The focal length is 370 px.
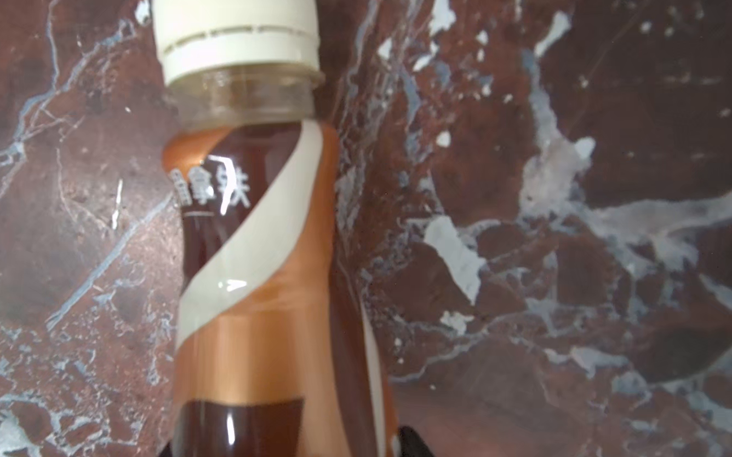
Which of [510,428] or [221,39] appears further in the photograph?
[510,428]

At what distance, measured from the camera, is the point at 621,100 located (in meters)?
0.111

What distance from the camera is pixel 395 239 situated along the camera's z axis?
113 mm

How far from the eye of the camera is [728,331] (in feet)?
0.431

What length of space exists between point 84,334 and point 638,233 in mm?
172

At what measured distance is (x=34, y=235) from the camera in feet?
0.324

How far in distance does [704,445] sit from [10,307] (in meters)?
0.230

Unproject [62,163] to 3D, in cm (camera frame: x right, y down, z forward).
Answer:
(-9.1, -1.8, 9.5)

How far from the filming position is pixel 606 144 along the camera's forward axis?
4.46 inches

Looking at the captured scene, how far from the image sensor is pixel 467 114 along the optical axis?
0.351 feet

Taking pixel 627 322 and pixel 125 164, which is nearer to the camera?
pixel 125 164

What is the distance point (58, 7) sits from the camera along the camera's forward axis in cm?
8.6

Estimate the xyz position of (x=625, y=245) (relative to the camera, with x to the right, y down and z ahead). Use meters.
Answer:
(0.071, 0.005, 0.121)

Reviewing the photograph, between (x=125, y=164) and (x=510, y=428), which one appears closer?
(x=125, y=164)

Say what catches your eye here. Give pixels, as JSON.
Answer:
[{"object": "brown-swirled bottle", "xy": [262, 270]}]

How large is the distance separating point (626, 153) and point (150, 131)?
13.0cm

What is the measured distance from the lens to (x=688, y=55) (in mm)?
110

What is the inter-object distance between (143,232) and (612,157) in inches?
5.29
